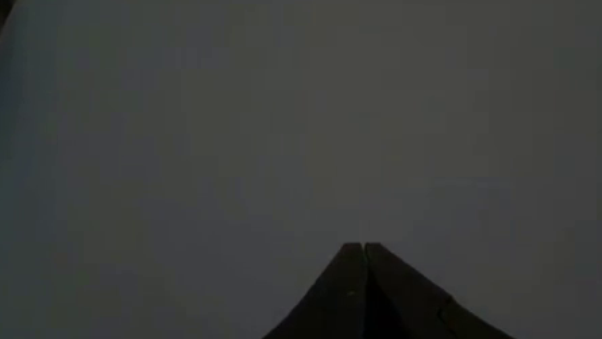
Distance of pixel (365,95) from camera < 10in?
yes

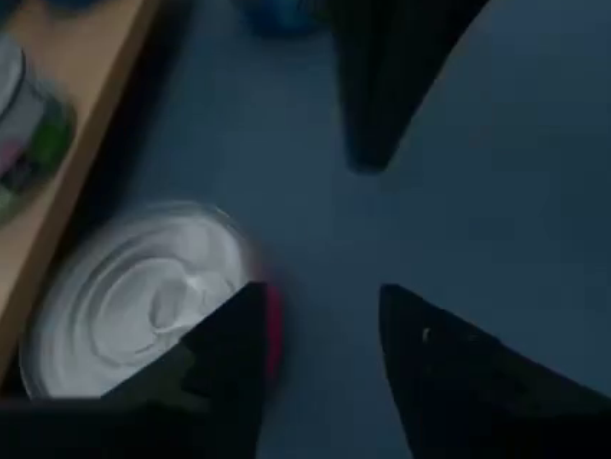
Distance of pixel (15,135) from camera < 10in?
yes

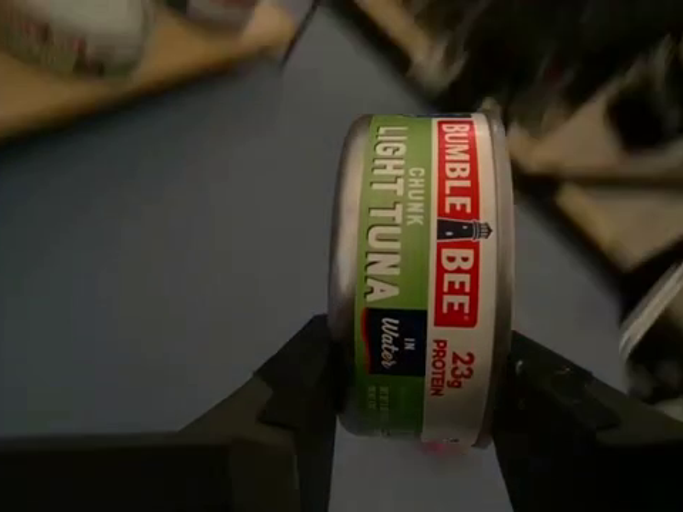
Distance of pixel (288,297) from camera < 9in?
no

